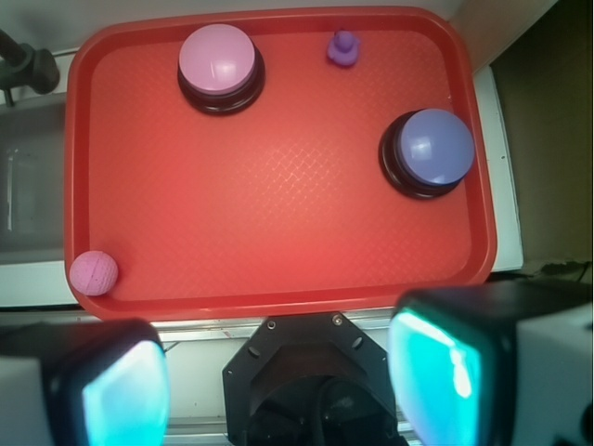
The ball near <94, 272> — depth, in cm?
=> 28.2 cm
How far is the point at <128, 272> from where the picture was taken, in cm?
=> 31.0 cm
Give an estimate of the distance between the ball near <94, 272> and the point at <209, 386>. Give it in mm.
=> 160 mm
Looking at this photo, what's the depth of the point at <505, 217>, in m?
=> 0.321 m
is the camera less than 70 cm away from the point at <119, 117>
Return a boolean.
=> true
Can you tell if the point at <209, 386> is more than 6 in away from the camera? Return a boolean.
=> true
